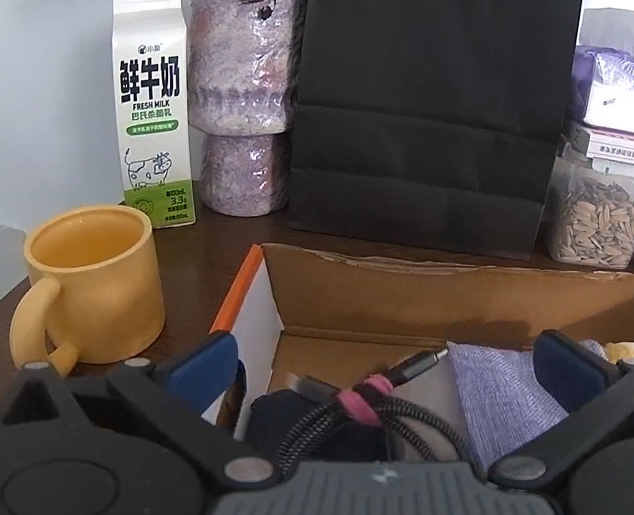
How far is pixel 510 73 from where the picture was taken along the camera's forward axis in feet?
1.203

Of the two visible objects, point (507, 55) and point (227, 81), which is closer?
point (507, 55)

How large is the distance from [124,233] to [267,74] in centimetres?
20.6

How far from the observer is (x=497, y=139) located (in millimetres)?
398

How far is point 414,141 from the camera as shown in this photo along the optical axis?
42.1 centimetres

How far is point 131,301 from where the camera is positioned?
0.940 feet

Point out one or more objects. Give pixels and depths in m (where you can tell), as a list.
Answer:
- cardboard box (452,296): 0.300 m
- cable (383,411)

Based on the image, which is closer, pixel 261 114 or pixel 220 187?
pixel 261 114

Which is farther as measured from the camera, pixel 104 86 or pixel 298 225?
pixel 104 86

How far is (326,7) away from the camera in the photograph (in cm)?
38.2

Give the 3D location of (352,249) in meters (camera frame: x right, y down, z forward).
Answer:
(0.035, -0.008, 0.460)

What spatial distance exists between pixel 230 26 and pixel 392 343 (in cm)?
31.3

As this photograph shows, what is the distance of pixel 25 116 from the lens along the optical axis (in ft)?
2.099

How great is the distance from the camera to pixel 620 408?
0.225 ft

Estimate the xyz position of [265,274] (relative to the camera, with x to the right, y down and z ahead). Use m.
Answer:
(-0.033, 0.011, 0.301)

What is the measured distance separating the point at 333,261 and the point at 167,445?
0.754 ft

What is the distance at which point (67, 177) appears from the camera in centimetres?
67.1

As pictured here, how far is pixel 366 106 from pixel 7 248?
30.60 inches
